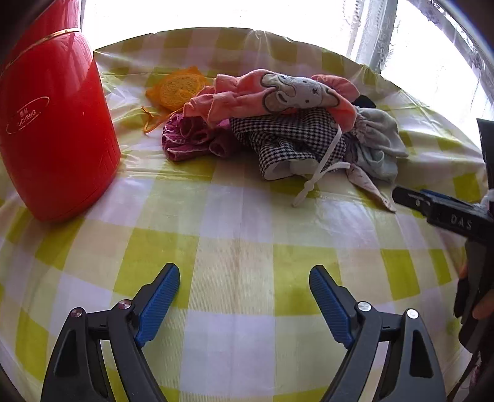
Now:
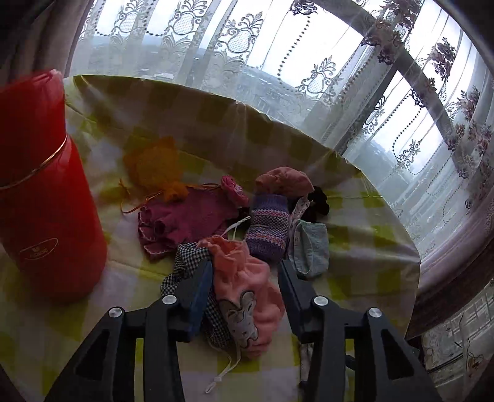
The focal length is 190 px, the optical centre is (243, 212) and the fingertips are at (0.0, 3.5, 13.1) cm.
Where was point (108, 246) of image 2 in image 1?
[123, 160]
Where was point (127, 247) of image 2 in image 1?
[147, 158]
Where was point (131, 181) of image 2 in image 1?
[155, 108]
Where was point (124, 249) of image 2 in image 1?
[143, 160]
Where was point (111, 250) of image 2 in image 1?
[127, 162]
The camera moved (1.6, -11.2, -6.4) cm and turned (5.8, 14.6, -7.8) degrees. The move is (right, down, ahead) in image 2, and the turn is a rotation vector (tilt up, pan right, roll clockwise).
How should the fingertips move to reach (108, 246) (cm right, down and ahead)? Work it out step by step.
In image 1: (123, 160)
Lens distortion: too large to triangulate
Depth by eye ≈ 21.4 cm
Right of the camera ≈ -19.0 cm
Down from the camera ≈ 4.8 cm
From the fingertips = (right, down, depth) − fingertips = (-19.0, 4.8, 21.4) − (0.0, 3.5, 13.1) = (-19.0, 1.3, 8.3) cm
Would the fingertips close on that exact spot? no
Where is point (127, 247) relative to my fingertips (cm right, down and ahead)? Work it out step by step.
In image 1: (147, 158)
Lens distortion: too large to triangulate
Depth by eye ≈ 22.9 cm
Right of the camera ≈ -16.5 cm
Down from the camera ≈ 5.0 cm
From the fingertips = (right, down, depth) − fingertips = (-16.5, 5.0, 22.9) − (0.0, 3.5, 13.1) = (-16.5, 1.5, 9.8) cm
Would the fingertips close on that exact spot? no
